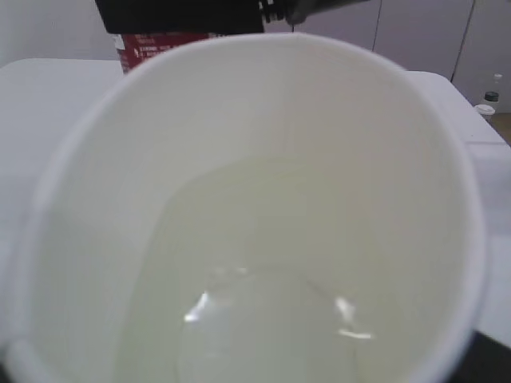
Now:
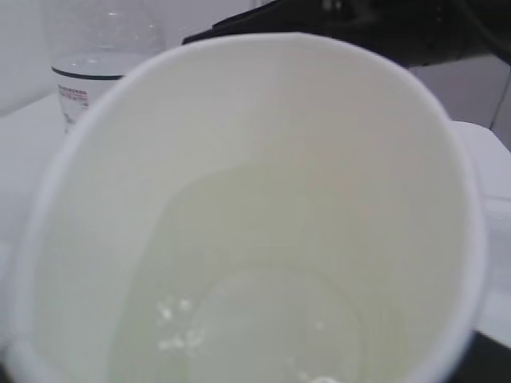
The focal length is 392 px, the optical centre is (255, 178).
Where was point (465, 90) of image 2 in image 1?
[425, 43]
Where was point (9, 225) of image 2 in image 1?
out of view
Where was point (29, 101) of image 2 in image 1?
out of view
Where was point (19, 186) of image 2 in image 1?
out of view
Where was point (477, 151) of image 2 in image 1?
[433, 99]
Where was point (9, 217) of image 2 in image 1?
out of view
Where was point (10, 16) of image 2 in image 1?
out of view
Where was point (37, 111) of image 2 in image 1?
out of view
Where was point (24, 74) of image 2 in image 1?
out of view
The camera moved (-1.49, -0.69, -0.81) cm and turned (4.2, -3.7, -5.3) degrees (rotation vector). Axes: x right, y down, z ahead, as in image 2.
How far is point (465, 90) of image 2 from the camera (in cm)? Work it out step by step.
Same point in image 1: (425, 43)
Lens distortion: small
Corrected for the turn = (425, 43) rotated by (-4.2, 3.7, 5.3) degrees = (463, 88)
Disparity in x = 463 - 465 = -2 px, too small to triangulate
Depth: about 178.3 cm
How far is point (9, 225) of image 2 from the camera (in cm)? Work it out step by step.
Same point in image 1: out of view, so can't triangulate
Depth: about 29.9 cm
